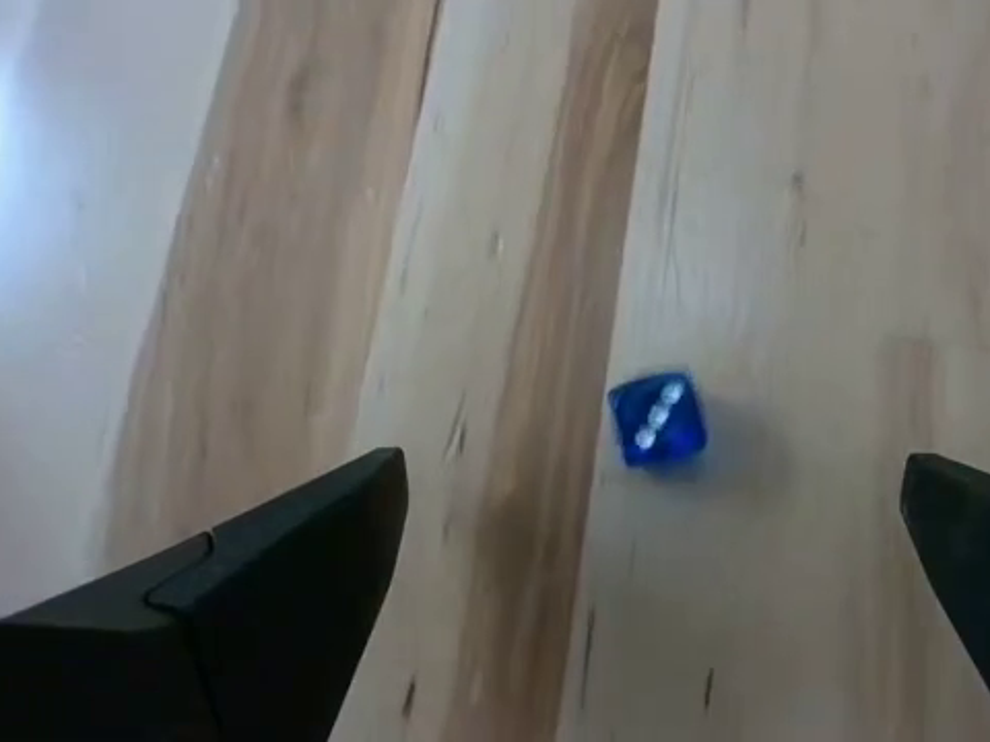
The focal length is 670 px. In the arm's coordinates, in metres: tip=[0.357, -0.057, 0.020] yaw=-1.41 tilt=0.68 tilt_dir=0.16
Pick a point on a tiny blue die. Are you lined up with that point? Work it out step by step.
Tiny blue die: pixel (656, 421)
Going straight down, the gripper lands at: (653, 499)
Error right in the image ≈ 0.000 m
Error up in the image ≈ 0.010 m
Image right, in the arm's axes = (cos(yaw), sin(yaw)) = (cos(-1.41), sin(-1.41)) = (0.160, -0.987)
Image up, in the arm's axes = (-sin(yaw), cos(yaw)) = (0.987, 0.160)
Move = error right · image right + error up · image up = 0.000 · (0.160, -0.987) + 0.010 · (0.987, 0.160) = (0.010, 0.002) m
Target = tip + move = (0.357, -0.057) + (0.010, 0.002) = (0.367, -0.055) m
Length of the move = √(0.010² + 0.002²) = 0.010 m
Lined up (within 0.02 m)? 0.010 < 0.02, so yes
